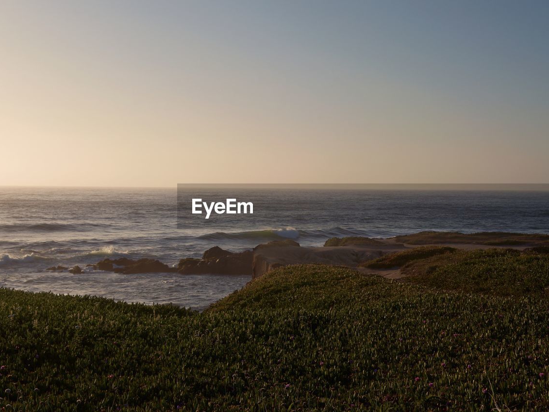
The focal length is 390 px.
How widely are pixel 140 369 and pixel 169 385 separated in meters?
1.04

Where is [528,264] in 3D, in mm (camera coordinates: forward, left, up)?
(18613, -12053, -2759)

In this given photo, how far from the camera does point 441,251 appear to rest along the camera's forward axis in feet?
102

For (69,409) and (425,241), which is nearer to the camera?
(69,409)

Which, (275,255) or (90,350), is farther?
(275,255)

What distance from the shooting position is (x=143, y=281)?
3528 centimetres

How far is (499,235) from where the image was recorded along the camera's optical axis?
56064mm

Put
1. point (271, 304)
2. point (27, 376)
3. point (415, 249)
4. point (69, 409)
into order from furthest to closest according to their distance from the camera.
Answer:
1. point (415, 249)
2. point (271, 304)
3. point (27, 376)
4. point (69, 409)

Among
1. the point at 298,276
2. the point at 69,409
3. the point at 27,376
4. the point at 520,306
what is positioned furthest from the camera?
the point at 298,276

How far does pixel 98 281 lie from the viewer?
35234mm

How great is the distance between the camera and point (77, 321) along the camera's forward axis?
33.5 feet

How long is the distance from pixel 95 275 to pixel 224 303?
24.3 m

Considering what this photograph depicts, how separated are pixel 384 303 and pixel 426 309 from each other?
148 centimetres

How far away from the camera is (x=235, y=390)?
270 inches

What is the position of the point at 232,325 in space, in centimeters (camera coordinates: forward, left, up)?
(1028, 112, -316)

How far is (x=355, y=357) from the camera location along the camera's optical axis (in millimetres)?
8024

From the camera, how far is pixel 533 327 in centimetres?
872

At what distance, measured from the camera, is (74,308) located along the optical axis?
494 inches

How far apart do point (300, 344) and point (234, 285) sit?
994 inches

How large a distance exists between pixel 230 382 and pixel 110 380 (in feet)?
7.22

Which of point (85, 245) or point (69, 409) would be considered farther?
point (85, 245)

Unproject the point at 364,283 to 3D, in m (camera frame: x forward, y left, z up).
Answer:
(17.09, -3.94, -3.41)

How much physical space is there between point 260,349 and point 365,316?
3.50 meters
